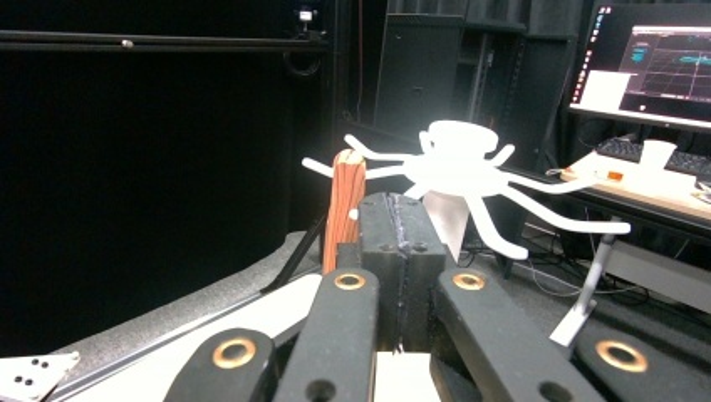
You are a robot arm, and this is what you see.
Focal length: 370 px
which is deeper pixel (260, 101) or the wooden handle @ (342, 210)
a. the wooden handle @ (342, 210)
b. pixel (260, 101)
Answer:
b
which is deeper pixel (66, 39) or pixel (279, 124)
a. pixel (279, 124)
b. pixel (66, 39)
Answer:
a
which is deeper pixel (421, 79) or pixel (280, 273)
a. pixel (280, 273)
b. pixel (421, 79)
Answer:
a
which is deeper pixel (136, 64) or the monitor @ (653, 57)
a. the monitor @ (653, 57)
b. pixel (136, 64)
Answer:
a
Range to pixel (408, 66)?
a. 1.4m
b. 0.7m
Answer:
a
